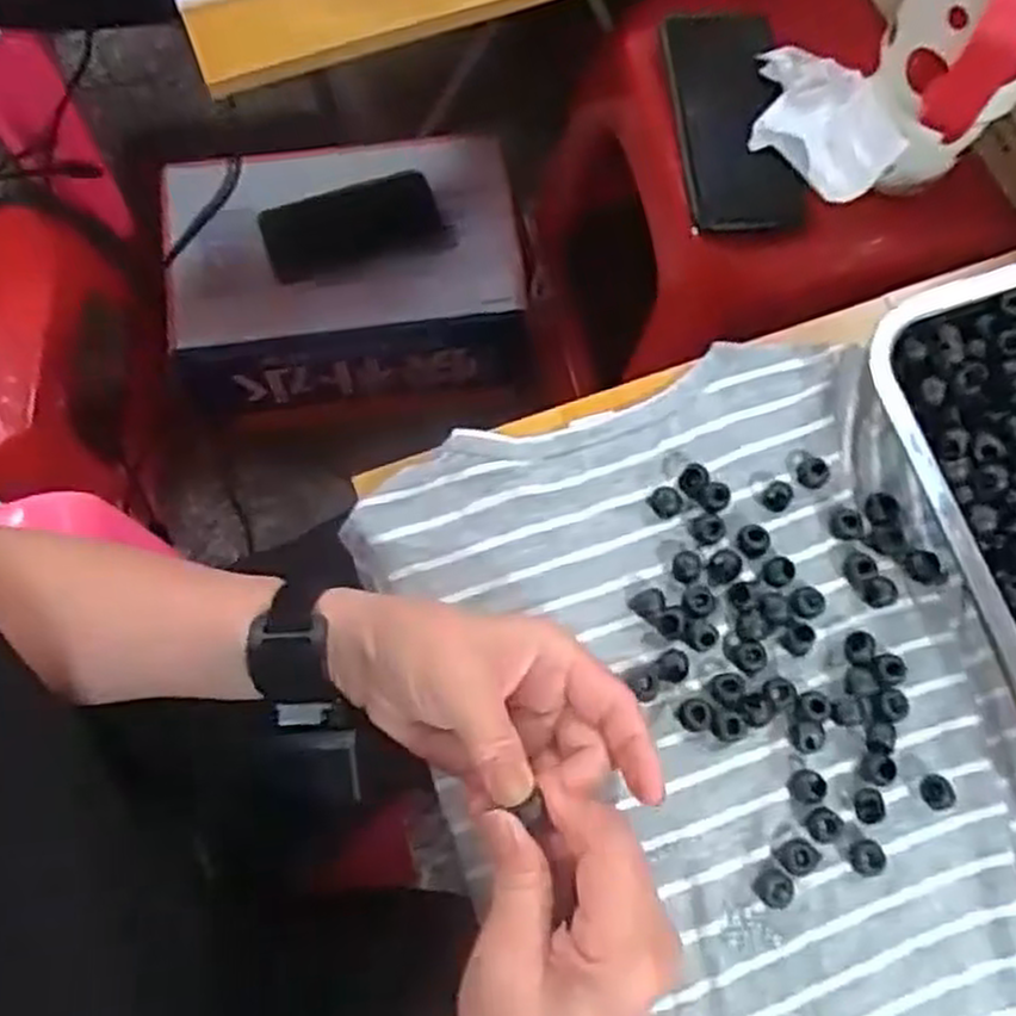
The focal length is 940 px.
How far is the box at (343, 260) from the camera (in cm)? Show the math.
Opposite edges: (166, 276), (524, 276)
Real size ≈ 36.3 cm
Size in pixels = 524 - 166 = 358 px
Distance from the camera = focal length * real size / size in pixels = 940 * 36.3 / 358 = 95.3 cm
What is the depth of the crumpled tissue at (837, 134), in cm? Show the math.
Opposite edges: (758, 57), (903, 152)
Real size ≈ 11.1 cm
Size in pixels = sqrt((903 - 758)^2 + (152 - 57)^2) = 173 px
Distance from the camera = focal length * real size / size in pixels = 940 * 11.1 / 173 = 60.3 cm
